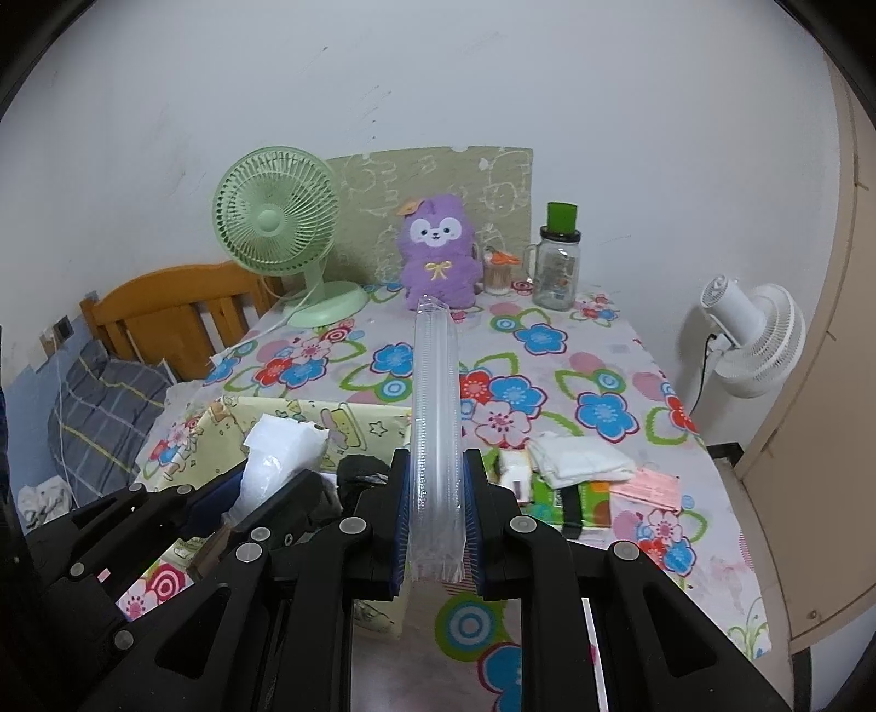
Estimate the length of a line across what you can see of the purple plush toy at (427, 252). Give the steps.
Real span ≈ 12.6 cm
Edge pixels: (402, 255), (473, 249)
Span in the image = √((473 - 402)² + (255 - 249)²) = 71 px
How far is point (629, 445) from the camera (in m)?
0.318
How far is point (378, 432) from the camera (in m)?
0.257
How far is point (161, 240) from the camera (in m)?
0.636
